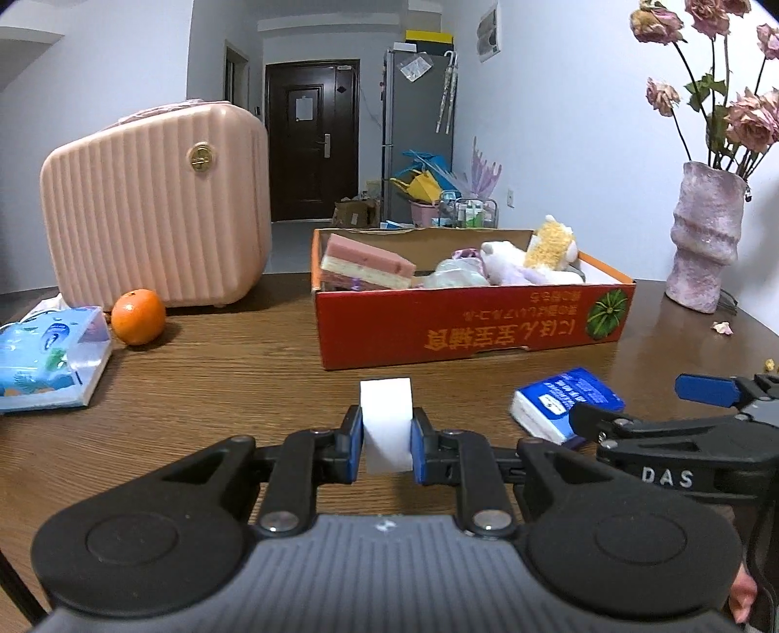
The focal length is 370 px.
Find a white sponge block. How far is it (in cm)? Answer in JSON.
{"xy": [386, 419], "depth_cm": 13.8}
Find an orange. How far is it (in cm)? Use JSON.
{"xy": [138, 317], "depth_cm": 30.5}
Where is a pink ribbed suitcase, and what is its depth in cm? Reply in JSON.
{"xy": [156, 205], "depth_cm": 32.2}
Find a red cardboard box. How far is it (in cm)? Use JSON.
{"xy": [468, 322], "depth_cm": 30.0}
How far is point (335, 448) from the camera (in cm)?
10.2
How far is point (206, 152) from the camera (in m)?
0.307
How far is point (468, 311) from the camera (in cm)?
29.5
